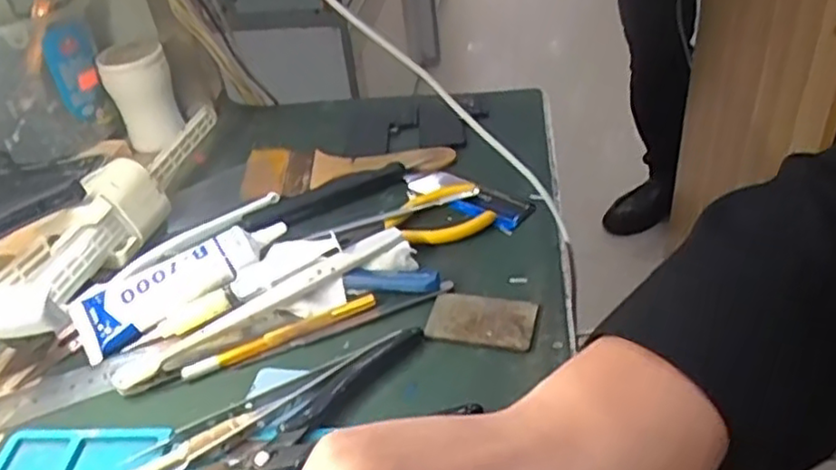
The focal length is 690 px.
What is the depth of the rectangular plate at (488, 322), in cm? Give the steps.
Opposite edges: (430, 311), (535, 328)
Physical size: about 6.1 cm
Size in pixels = sqrt((535 - 430)^2 + (328 - 311)^2) = 106 px
Distance = focal length * physical size / size in pixels = 690 * 6.1 / 106 = 39.7 cm
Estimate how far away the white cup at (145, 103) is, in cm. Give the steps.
Opposite edges: (123, 44), (161, 150)
Physical size: about 9.7 cm
Size in pixels = sqrt((161 - 123)^2 + (150 - 44)^2) = 113 px
Distance = focal length * physical size / size in pixels = 690 * 9.7 / 113 = 59.2 cm
